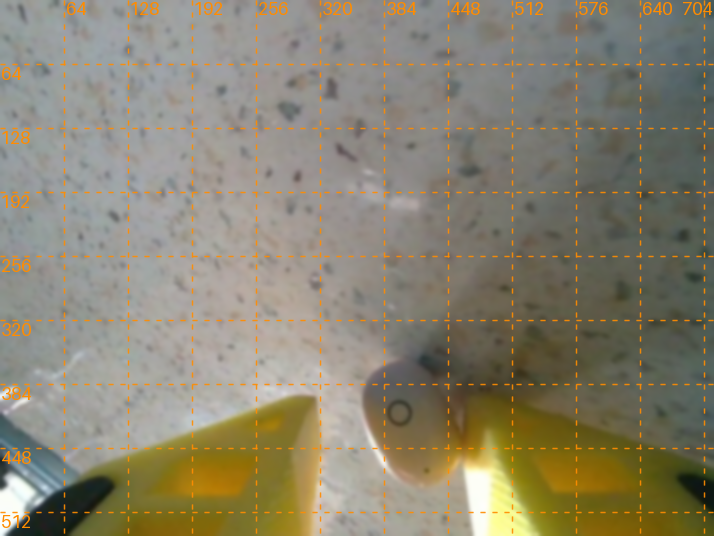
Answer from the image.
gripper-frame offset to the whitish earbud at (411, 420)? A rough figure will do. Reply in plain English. Relative to the gripper's fingertips, the whitish earbud at (411, 420) is positioned 3mm to the right, 3mm up and 2mm back.
